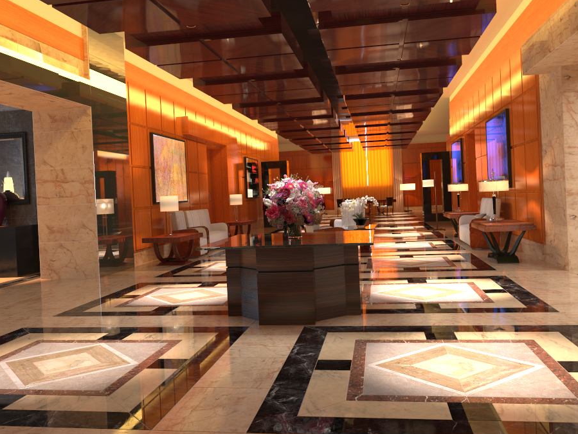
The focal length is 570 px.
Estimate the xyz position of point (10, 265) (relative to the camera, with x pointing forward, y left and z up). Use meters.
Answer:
(9.61, 4.73, -0.82)

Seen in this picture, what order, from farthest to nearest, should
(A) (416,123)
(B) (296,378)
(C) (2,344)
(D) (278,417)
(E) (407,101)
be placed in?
(A) (416,123) > (E) (407,101) > (C) (2,344) > (B) (296,378) > (D) (278,417)

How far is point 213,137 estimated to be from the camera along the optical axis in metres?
15.4

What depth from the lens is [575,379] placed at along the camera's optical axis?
3494 mm

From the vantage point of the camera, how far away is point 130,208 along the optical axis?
10.3 meters

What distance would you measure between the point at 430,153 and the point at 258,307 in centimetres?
1636

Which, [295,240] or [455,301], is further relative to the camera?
[455,301]

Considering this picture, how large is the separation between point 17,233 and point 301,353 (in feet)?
23.5

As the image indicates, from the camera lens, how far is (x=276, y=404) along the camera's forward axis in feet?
10.7

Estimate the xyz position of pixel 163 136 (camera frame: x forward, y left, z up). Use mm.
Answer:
(12012, 2665, 1708)

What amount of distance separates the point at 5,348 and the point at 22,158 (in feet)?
21.2

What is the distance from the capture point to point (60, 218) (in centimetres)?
914

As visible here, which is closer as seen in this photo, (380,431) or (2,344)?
(380,431)

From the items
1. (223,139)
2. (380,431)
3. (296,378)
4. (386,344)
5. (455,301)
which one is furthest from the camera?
(223,139)

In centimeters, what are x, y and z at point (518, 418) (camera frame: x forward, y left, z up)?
(294, -116, -102)

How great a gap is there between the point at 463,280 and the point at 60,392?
17.1 ft

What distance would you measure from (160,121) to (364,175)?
70.7ft

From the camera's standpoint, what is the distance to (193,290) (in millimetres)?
7394

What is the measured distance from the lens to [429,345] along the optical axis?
4.36m

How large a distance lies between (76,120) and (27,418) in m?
6.71

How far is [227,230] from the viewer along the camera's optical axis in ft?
46.4

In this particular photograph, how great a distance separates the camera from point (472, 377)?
3.60 m

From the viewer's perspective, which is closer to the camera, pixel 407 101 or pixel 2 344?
pixel 2 344
